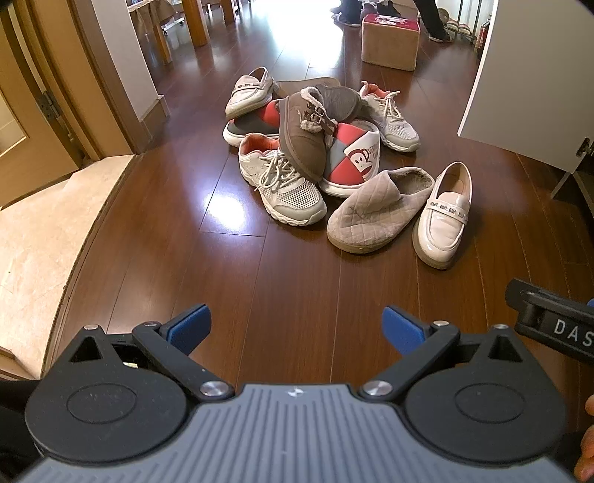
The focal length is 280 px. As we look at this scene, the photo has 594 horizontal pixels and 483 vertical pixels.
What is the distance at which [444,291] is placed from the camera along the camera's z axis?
0.45 m

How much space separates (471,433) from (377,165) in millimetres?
582

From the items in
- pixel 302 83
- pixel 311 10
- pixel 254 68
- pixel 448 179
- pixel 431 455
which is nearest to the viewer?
pixel 431 455

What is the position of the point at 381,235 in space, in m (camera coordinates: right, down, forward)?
(0.147, -0.015, 0.483)

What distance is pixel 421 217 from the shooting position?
1.648 ft

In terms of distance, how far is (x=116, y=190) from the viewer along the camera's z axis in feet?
2.07

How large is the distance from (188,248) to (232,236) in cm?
9.3

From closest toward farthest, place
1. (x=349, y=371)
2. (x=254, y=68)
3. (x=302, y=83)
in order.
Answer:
1. (x=349, y=371)
2. (x=302, y=83)
3. (x=254, y=68)

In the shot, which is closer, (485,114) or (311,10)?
(485,114)

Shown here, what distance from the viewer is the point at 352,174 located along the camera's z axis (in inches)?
20.62

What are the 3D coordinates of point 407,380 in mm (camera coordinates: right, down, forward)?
(28, 36, 63)

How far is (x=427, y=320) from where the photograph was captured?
42.7cm

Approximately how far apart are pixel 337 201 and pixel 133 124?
0.62m

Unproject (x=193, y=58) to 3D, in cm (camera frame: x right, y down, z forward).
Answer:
(-53.8, -94.3, 111.1)

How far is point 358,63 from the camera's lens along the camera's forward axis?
93.9cm

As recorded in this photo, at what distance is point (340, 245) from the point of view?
487 mm

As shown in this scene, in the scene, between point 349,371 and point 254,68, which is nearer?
point 349,371

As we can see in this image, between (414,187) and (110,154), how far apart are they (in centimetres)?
86.7

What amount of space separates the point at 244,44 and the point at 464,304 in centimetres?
146.2

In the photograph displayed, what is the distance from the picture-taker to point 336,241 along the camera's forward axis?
0.48m

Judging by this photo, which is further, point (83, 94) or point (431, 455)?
point (83, 94)

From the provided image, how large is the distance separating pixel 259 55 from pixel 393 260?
3.567 feet

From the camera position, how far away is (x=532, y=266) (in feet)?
1.50
